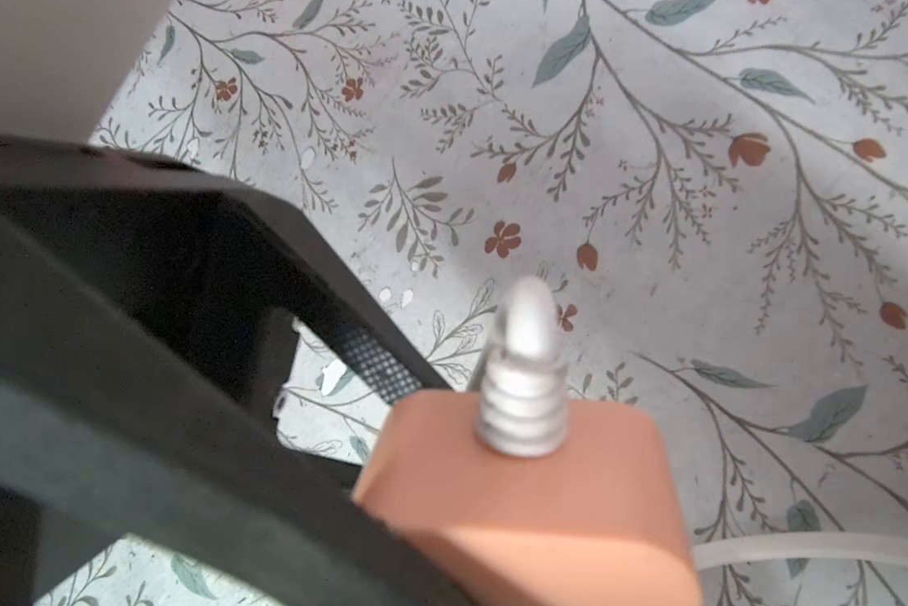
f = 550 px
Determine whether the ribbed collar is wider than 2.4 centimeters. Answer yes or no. no
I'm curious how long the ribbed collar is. approx. 2.6 centimeters
